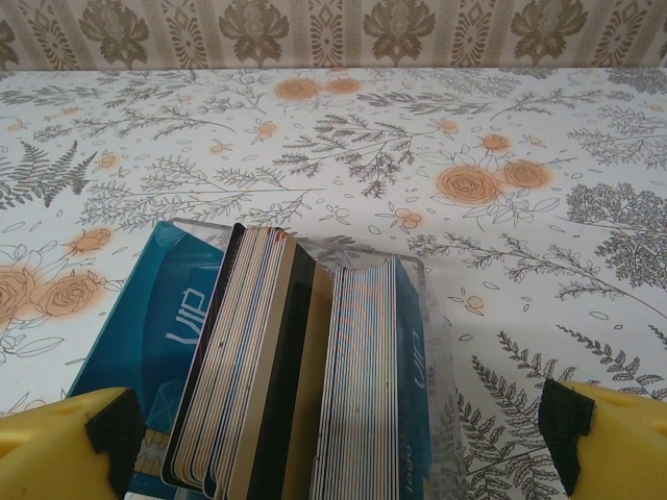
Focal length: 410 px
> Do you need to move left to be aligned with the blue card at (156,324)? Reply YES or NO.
YES
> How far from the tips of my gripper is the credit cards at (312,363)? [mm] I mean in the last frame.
34 millimetres
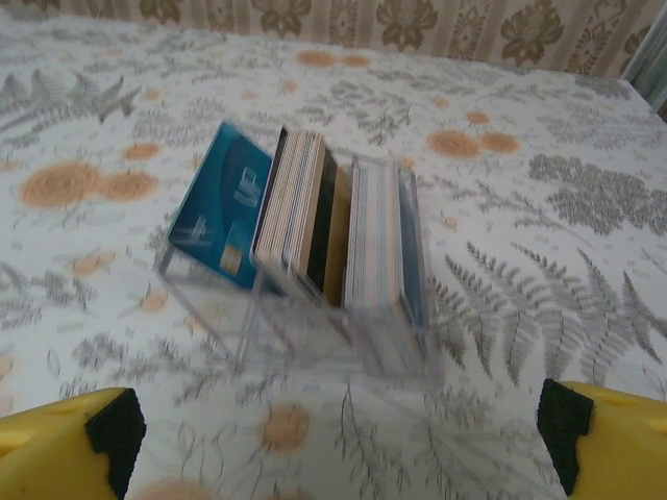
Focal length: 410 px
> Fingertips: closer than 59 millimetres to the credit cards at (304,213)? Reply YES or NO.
NO
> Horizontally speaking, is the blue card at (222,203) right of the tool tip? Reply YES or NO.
NO
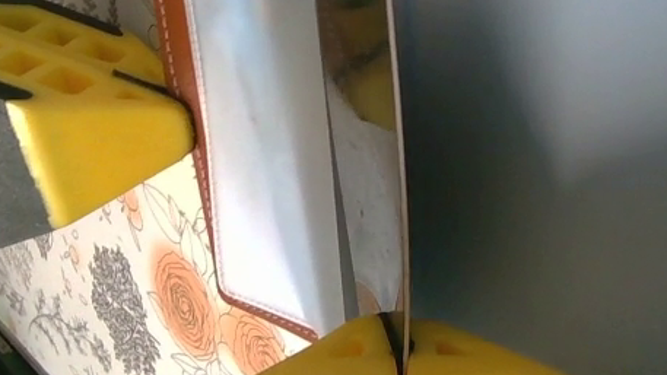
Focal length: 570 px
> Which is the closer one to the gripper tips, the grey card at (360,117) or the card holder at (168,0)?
The grey card
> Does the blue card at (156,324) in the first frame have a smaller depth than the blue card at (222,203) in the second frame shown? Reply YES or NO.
YES
